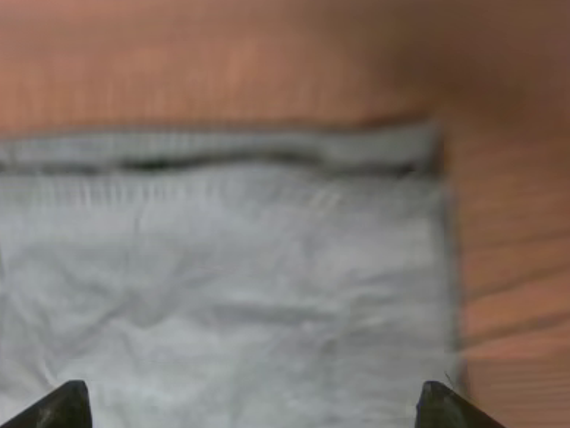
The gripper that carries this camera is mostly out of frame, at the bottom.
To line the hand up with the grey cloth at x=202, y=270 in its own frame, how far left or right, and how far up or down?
It's 3.0 centimeters to the left and 5.8 centimeters down in the gripper's frame.

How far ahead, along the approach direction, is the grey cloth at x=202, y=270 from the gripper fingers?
The grey cloth at x=202, y=270 is 17.7 centimeters ahead.

